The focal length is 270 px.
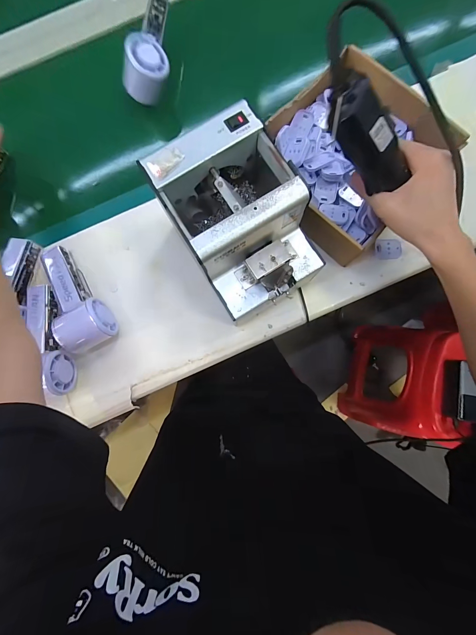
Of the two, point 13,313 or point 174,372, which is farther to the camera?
point 174,372

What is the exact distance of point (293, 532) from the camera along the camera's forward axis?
0.38 m

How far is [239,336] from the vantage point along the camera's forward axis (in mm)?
379

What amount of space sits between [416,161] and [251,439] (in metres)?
0.42

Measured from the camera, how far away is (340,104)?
223mm

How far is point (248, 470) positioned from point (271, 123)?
500mm

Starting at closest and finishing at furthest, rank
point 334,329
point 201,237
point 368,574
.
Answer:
point 201,237 → point 368,574 → point 334,329

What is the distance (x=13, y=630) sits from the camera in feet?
0.45

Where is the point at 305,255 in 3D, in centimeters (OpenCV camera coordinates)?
(7.8, -7.1, 30.9)

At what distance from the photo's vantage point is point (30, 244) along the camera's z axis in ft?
1.26

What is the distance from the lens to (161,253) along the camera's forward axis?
1.327 feet

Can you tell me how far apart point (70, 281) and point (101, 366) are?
0.12 m

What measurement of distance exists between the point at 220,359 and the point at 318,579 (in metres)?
0.31

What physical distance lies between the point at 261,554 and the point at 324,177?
1.741 feet

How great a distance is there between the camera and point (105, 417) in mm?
372

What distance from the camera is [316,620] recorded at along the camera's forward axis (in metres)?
0.32

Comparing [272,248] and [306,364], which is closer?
[272,248]

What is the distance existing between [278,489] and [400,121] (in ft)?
1.83

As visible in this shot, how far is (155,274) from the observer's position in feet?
1.32

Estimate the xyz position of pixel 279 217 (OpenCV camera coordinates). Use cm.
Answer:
(4.0, -9.6, 25.8)

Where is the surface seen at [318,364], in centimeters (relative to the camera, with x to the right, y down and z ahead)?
(33.0, 19.4, 109.6)

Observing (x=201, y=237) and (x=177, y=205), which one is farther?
(x=177, y=205)

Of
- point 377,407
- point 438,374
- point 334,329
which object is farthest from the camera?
point 334,329
